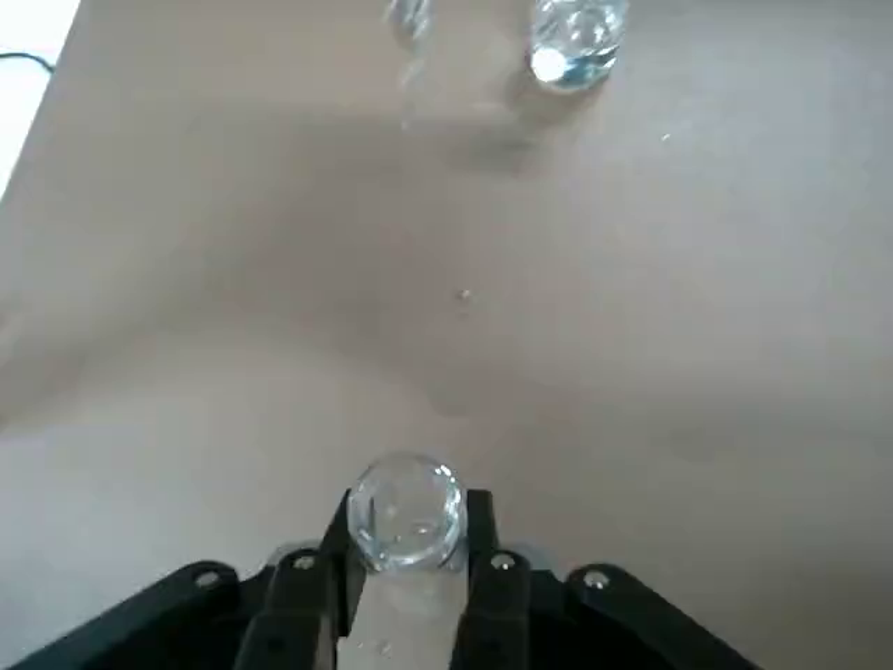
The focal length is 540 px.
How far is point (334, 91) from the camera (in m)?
0.38
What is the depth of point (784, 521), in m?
0.28
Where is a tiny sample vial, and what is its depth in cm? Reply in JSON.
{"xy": [408, 501], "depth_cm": 13.2}
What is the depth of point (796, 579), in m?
0.27
